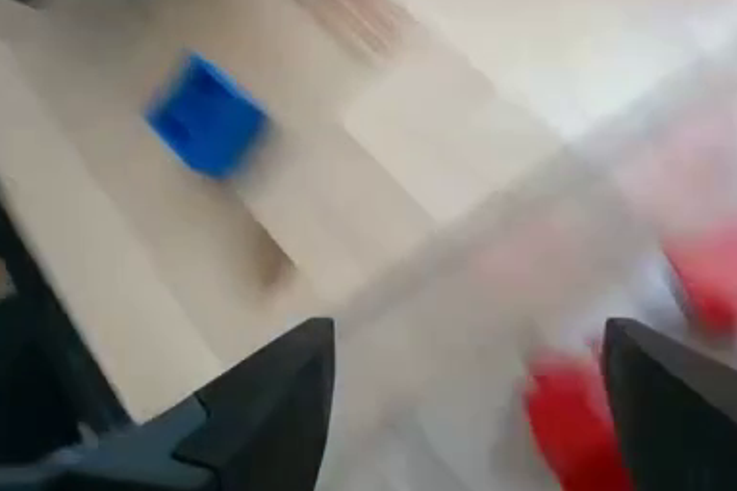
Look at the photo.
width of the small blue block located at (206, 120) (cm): 4
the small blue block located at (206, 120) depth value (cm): 23
